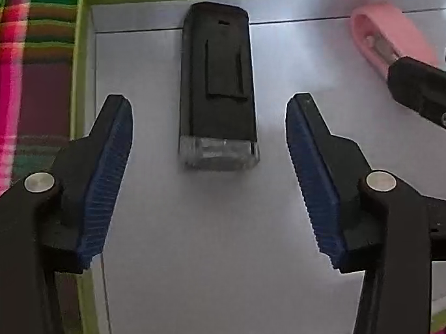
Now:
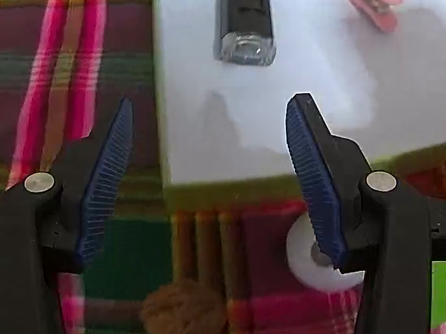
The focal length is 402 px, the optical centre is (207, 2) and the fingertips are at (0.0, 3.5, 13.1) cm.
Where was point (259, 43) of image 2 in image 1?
[234, 153]
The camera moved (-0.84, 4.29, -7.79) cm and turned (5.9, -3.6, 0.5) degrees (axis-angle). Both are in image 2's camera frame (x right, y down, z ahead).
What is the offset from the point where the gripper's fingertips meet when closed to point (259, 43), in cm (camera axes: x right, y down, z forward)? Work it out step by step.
Same point in image 1: (234, 153)
Lens distortion: small
Without the rotation = (234, 153) rotated by (-5.9, 3.6, -0.5) degrees = (263, 203)
Shift in y = 203 - 43 = 160 px
Pixels from centre = 203 - 2 = 201 px
Depth = (focal length × move down - pixels from centre × move ahead) / shift = (402 × 4.29 - 201 × (-7.79)) / 160 = (1724.58 - (-1565.79)) / 160 = 3290.37 / 160 = 20.6 cm
Right of the camera = (x - centre x) × depth / focal length = (259 - 207) × 20.6 / 402 = 2.7 cm
Down from the camera = (y - centre y) × depth / focal length = (43 - 2) × 20.6 / 402 = 2.1 cm
Offset = (right, down, depth) - fingertips = (2.7, 2.1, 20.6) - (0.0, 3.5, 13.1) = (2.7, -1.4, 7.5) cm
Between the fingers? no
